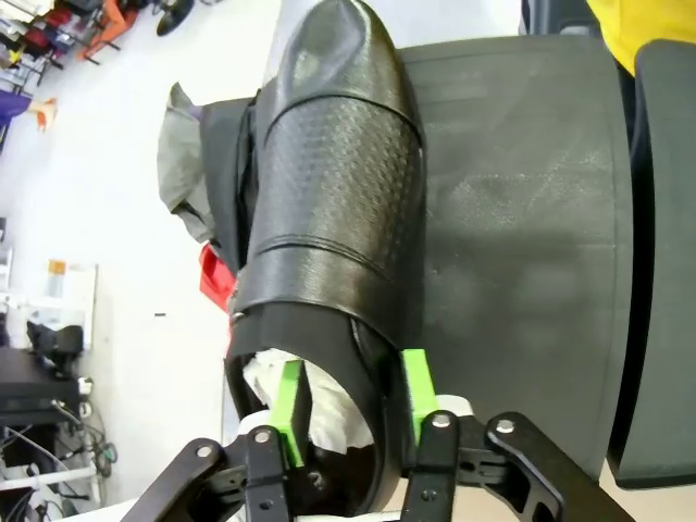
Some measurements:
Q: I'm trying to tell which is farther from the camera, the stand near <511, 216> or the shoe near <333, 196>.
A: the stand
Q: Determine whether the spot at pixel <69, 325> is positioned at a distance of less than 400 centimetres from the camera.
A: yes
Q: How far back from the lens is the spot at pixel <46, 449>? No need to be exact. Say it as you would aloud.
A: one hundred ninety-five centimetres
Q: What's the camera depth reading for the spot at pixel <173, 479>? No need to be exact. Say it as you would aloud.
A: eight centimetres
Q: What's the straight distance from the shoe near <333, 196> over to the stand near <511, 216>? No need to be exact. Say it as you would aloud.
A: ten centimetres
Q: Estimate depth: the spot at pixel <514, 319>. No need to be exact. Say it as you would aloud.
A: nineteen centimetres
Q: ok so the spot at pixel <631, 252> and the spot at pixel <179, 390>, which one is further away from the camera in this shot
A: the spot at pixel <179, 390>
